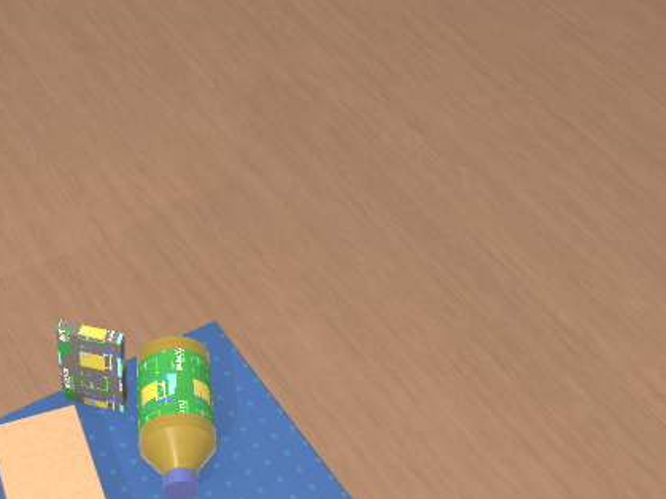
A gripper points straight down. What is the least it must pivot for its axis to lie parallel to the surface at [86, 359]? 0 deg
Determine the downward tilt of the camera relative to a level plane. 47 deg
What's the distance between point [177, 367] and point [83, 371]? 3 inches
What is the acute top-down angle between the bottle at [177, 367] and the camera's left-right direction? 82 deg
